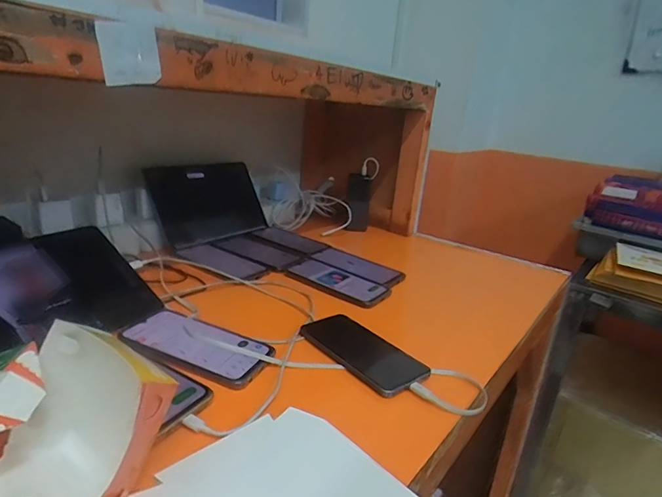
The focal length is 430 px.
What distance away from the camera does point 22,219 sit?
25.23 inches

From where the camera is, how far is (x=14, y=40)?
35.4cm

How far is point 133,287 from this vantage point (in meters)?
0.57

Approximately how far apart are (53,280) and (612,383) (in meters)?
1.37

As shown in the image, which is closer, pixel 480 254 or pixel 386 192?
pixel 480 254

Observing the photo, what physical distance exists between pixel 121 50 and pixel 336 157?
0.70 m

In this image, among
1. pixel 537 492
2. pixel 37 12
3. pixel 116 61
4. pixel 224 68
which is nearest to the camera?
pixel 37 12

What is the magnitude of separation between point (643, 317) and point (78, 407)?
2.918ft

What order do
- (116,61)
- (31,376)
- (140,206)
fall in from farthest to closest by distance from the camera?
(140,206)
(116,61)
(31,376)

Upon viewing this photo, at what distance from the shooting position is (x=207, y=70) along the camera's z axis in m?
0.50

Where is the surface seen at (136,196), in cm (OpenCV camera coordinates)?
(-34.8, -9.3, 77.4)

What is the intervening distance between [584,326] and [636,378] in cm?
18.2

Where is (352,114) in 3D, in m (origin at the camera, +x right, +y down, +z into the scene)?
(0.048, -0.300, 0.968)

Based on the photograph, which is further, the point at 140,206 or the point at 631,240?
the point at 631,240

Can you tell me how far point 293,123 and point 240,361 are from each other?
29.80 inches

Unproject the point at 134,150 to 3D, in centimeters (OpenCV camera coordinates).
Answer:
(-34.4, -17.1, 75.7)

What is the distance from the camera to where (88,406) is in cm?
36.8

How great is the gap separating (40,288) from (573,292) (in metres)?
0.88

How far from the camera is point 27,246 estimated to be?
52.4cm

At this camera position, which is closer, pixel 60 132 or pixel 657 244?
pixel 60 132

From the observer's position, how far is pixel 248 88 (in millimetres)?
549

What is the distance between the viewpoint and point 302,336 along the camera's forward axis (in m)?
0.55

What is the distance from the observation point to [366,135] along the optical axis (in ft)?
3.24
